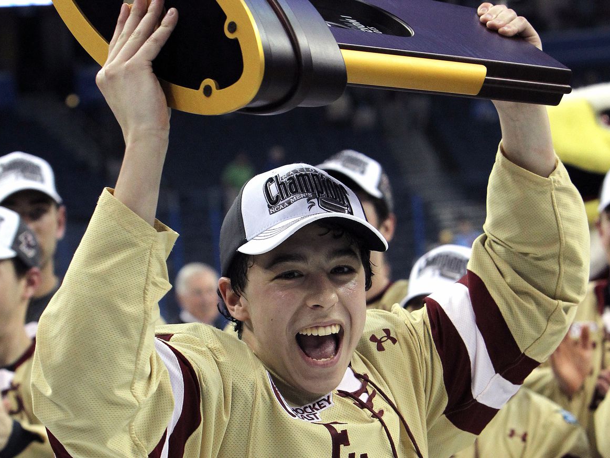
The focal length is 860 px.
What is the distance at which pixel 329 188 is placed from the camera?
1.71 m

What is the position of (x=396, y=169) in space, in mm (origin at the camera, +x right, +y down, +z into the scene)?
(1541, -998, 14454)

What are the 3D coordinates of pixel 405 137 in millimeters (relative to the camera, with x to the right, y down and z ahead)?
(1785, -1622, 15177)

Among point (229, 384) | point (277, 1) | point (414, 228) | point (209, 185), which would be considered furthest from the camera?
point (209, 185)

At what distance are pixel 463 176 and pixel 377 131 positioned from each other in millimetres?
1906

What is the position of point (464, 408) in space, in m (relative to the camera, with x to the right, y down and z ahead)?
(0.35, 0.40, 1.90)

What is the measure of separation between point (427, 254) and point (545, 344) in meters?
1.21

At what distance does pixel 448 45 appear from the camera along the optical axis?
1.50m

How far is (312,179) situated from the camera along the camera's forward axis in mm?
1705

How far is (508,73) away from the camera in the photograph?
1497 millimetres

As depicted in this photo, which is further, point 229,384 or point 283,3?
point 229,384

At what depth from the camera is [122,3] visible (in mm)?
1449

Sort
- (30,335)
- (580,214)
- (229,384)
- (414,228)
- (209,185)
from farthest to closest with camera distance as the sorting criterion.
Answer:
(209,185) → (414,228) → (30,335) → (580,214) → (229,384)

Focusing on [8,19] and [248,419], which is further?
[8,19]

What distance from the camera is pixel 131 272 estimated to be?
1282 millimetres

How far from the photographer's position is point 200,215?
10420 millimetres

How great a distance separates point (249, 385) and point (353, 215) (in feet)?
1.26

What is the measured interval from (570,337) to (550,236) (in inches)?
48.1

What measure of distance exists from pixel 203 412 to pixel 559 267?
814mm

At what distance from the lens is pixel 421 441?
176 centimetres

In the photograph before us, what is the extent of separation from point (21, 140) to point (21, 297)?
12.0 metres

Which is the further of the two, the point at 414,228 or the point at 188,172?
the point at 188,172

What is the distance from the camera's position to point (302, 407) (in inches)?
65.5
